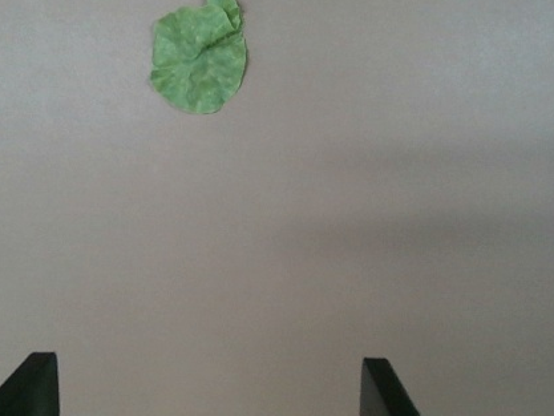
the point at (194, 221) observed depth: 23.2 inches.
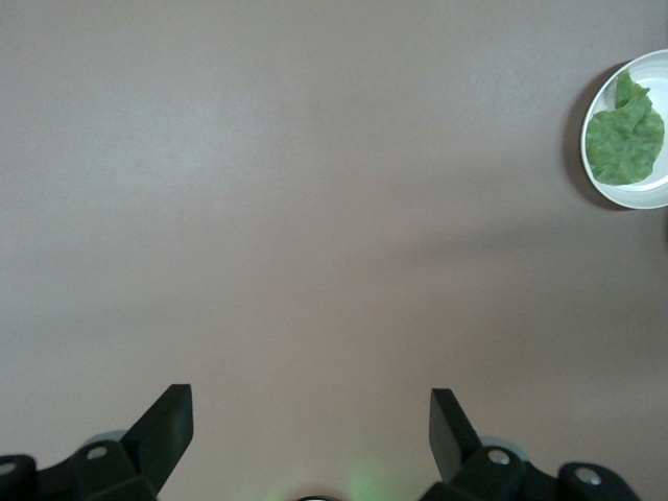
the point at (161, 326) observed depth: 24.0 inches.
